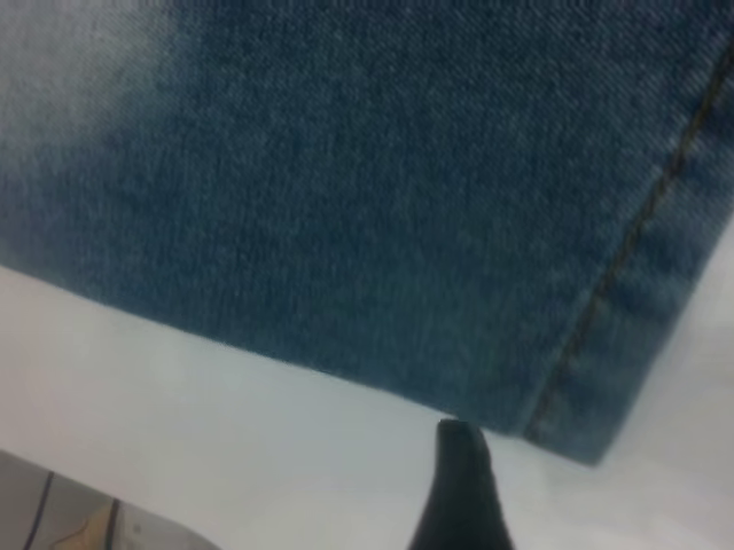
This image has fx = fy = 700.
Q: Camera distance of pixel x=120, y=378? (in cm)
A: 19.6
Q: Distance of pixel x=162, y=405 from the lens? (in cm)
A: 19.4
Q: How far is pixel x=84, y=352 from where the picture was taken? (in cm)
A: 19.7
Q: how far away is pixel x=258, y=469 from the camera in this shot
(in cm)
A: 19.0
